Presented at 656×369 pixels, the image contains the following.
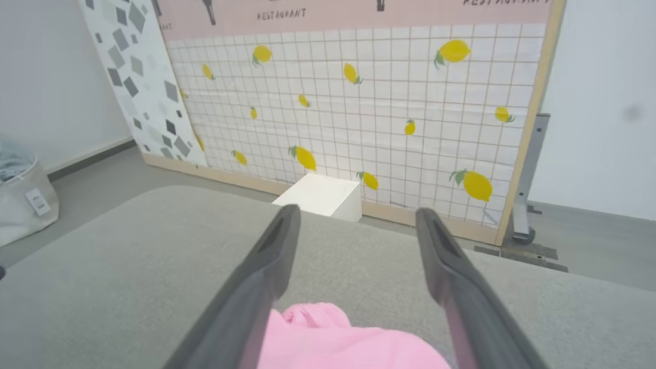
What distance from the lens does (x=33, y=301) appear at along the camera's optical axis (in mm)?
399

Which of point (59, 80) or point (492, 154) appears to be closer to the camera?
point (492, 154)

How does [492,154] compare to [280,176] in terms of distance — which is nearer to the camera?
[492,154]

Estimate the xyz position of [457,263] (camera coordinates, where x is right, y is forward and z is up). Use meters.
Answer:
(0.036, 0.079, -0.022)

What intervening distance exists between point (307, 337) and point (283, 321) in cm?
3.2

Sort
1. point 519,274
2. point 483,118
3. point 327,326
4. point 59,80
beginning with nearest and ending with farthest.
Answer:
point 327,326 < point 519,274 < point 483,118 < point 59,80

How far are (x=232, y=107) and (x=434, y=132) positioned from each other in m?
0.762

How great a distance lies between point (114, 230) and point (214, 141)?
836 mm

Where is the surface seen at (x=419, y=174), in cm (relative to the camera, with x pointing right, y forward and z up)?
(28.1, 88.6, 2.9)

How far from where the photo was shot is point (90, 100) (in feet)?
5.465

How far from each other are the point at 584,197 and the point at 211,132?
136.5cm

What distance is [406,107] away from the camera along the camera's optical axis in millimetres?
806

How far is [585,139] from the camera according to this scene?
0.731 m

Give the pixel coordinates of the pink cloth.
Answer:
[347,362]

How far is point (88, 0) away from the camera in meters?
1.291

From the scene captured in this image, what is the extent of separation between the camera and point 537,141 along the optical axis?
0.759 m

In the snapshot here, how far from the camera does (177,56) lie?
1.164 meters

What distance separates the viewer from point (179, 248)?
1.502ft
